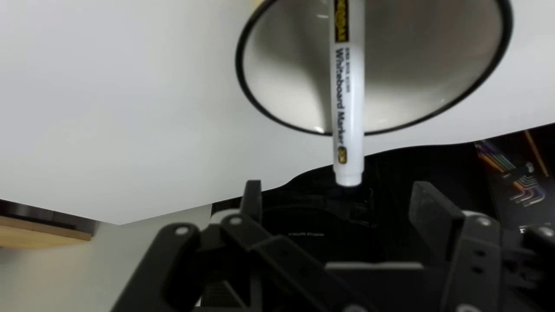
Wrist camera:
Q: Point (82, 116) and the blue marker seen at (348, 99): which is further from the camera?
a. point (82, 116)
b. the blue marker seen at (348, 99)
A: a.
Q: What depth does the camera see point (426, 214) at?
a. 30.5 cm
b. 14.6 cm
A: b.
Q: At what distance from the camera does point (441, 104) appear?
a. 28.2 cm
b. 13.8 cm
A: b.
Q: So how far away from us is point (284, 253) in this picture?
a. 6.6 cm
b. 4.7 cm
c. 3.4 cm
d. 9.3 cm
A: d.
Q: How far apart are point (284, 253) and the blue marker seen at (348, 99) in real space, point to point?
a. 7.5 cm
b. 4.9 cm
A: a.
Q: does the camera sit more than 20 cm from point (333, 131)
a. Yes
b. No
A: b.
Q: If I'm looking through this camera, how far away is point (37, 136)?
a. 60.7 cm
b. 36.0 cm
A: b.
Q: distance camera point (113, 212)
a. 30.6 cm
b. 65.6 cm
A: b.
